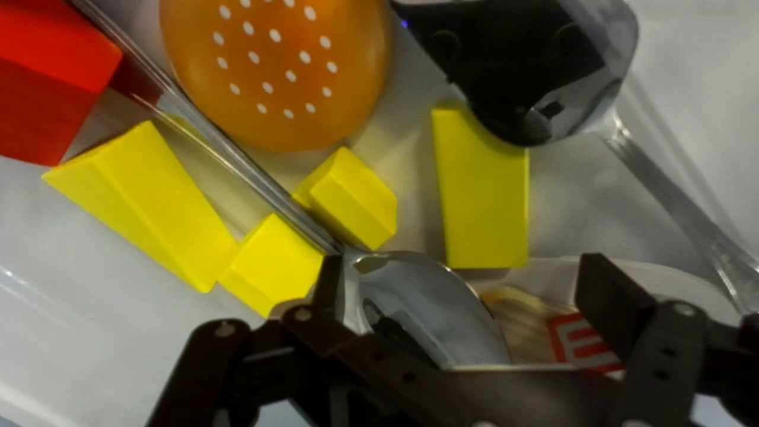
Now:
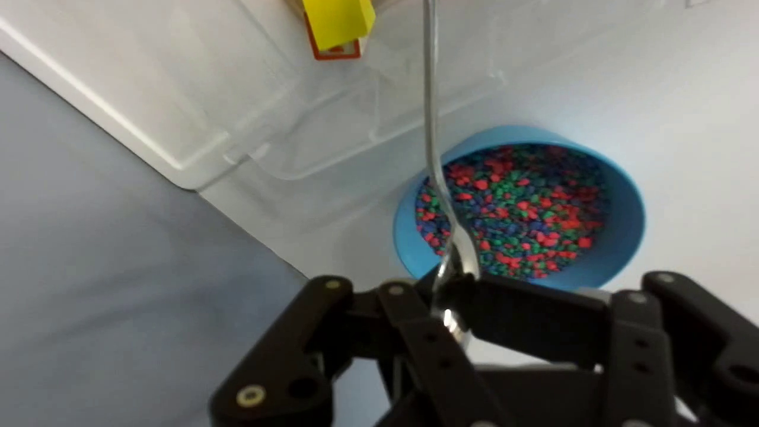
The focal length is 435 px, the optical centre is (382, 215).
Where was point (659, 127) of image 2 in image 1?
out of view
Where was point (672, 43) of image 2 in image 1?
out of view
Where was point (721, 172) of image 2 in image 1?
out of view
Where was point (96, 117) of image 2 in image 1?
out of view
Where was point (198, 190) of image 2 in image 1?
out of view
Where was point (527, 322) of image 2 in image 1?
on the gripper
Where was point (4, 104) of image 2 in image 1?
out of view
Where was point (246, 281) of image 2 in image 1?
out of view
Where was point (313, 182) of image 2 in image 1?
out of view
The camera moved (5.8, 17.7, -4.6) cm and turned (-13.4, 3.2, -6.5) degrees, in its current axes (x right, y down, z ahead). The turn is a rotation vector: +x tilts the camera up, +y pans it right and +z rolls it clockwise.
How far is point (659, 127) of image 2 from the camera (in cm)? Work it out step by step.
Same point in image 1: out of view, so can't triangulate
Depth by eye: about 31.4 cm
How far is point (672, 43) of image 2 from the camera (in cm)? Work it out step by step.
Same point in image 1: out of view, so can't triangulate
Depth by eye: about 27.6 cm
